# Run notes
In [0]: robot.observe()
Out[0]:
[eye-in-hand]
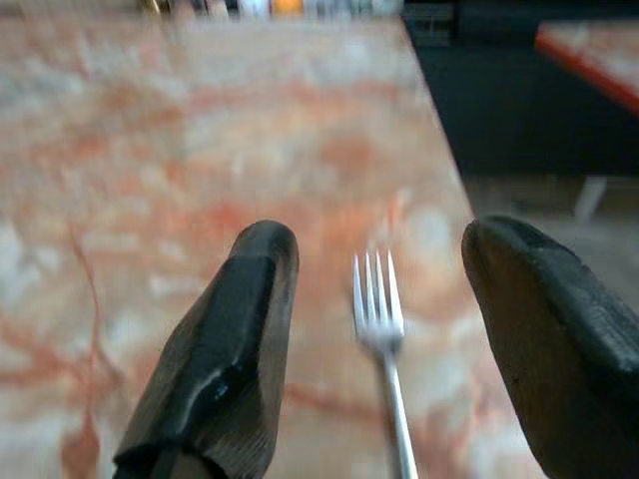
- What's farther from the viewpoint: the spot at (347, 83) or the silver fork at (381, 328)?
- the spot at (347, 83)
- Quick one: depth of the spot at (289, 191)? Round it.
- about 30 centimetres
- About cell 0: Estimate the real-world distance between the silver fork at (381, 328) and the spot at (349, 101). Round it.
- about 30 centimetres
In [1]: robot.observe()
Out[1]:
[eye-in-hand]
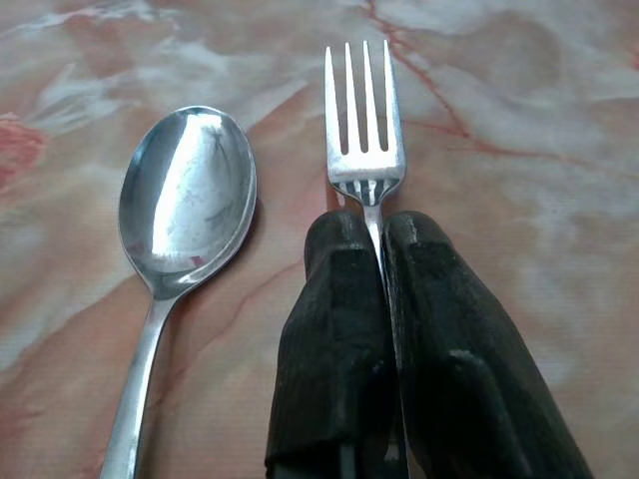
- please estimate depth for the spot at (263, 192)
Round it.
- about 14 centimetres
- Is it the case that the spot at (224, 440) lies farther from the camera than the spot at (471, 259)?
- no
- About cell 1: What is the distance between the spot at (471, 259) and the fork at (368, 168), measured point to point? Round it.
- about 4 centimetres
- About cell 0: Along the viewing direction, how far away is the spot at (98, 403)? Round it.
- about 18 centimetres
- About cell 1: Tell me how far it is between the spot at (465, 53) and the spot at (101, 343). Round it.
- about 18 centimetres
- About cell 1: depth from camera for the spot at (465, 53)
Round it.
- about 18 centimetres
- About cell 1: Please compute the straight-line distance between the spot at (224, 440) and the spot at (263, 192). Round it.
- about 8 centimetres
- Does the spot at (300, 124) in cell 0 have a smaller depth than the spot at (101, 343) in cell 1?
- no
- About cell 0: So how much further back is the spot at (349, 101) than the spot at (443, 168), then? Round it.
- about 11 centimetres
